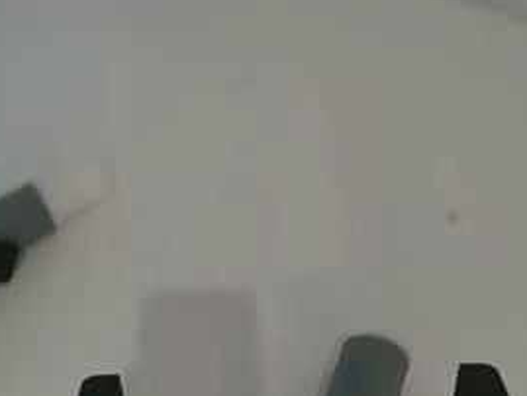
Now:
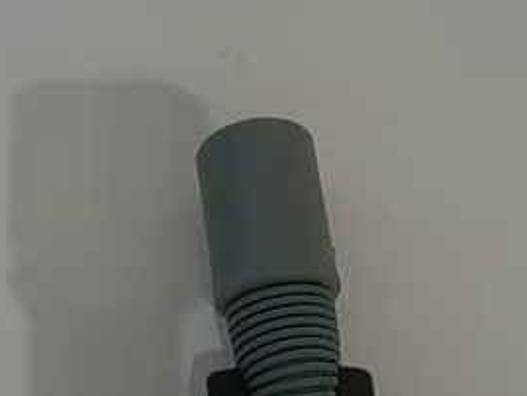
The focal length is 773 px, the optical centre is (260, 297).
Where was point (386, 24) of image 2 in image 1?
[460, 289]
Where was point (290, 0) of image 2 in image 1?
[403, 264]
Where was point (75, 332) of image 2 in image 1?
out of view
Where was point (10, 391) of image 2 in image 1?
out of view
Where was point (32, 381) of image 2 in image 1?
out of view
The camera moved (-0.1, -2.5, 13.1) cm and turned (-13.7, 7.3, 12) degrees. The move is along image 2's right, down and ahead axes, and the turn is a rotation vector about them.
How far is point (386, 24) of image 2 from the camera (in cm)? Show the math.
Same point in image 1: (460, 289)
Lens distortion: small
Without the rotation = (460, 289) rotated by (13.7, -7.3, -12) degrees = (338, 71)
Disparity in x = 338 - 386 = -48 px
Pixels from centre = 338 - 260 = 78 px
Depth = (focal length · move right - pixels from centre · move ahead) / disparity = (773 · (-0.1) - 78 · 13.1) / (-48) = (-77.3 - 1021.8) / (-48) = -1099.1 / (-48) = 22.9 cm
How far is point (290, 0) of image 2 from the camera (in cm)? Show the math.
Same point in image 1: (403, 264)
Lens distortion: small
Without the rotation = (403, 264) rotated by (13.7, -7.3, -12) degrees = (277, 56)
Disparity in y = 56 - 0 = 56 px
Pixels from centre = 56 - 297 = -241 px
Depth = (focal length · move down - pixels from centre · move ahead) / disparity = (773 · (-2.5) - (-241) · 13.1) / 56 = (-1932.5 - (-3157.1)) / 56 = 1224.6 / 56 = 21.9 cm
